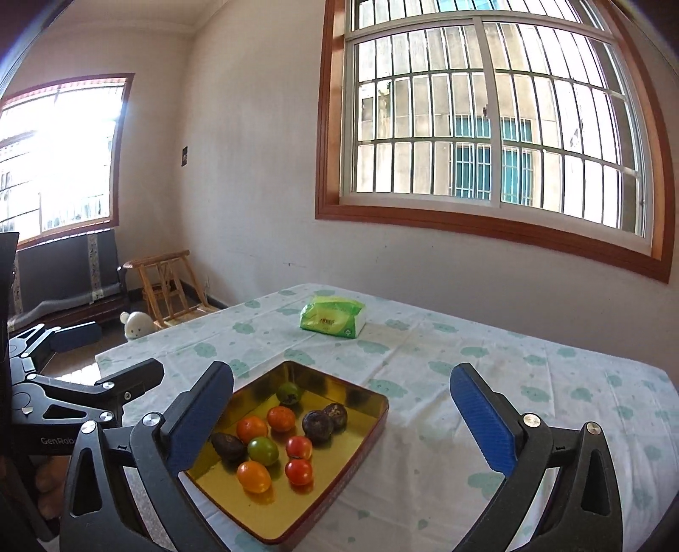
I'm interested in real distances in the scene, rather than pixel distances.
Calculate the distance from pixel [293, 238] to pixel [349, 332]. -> 87.1 cm
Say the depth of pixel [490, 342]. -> 53.5 cm
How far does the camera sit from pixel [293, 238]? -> 131.0 cm
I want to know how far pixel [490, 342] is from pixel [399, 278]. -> 50.7 cm
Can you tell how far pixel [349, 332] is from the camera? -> 55.6 cm
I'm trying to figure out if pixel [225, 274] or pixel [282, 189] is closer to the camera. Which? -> pixel [282, 189]
